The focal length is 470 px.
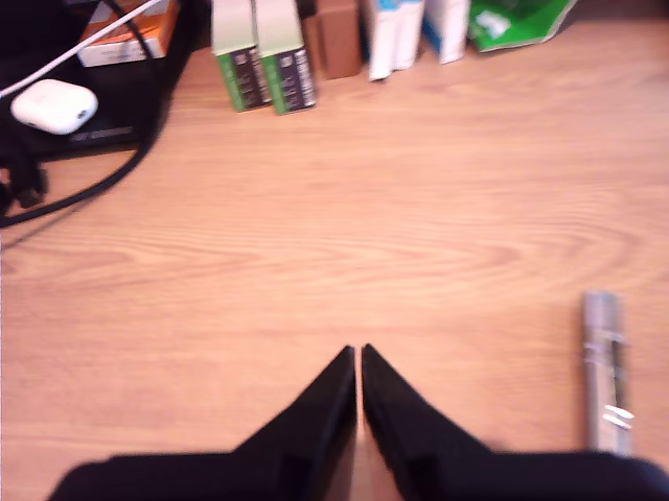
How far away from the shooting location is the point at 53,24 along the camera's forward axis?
1.387ft

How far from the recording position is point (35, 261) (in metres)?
0.299

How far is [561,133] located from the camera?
31.4 cm

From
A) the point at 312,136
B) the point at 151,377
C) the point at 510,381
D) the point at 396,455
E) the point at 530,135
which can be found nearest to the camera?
the point at 396,455

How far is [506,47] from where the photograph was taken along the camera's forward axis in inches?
15.06

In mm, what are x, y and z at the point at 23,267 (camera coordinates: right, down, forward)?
(-202, 5, 297)

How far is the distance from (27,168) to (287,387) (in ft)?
0.847

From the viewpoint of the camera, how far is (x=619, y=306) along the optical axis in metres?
0.229

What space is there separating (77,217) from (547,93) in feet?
1.109

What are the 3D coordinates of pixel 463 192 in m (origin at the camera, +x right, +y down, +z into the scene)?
(0.072, -0.042, 0.291)

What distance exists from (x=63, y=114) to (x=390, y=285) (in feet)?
0.903

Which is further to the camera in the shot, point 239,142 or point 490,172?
point 239,142

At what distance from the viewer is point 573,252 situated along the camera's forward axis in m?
0.253

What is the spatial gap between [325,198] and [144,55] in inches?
8.47

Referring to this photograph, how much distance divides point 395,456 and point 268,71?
0.311 m

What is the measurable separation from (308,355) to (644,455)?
148 millimetres

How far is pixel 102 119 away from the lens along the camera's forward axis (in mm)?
364

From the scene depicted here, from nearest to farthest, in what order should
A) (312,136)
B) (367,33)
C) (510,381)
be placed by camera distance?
(510,381)
(312,136)
(367,33)

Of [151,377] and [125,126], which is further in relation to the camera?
[125,126]

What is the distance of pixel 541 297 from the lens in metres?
0.238

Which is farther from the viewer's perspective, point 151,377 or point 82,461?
point 151,377

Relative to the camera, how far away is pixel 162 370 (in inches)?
9.42

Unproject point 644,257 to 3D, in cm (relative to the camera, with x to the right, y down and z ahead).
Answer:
(15.4, -0.2, 24.6)
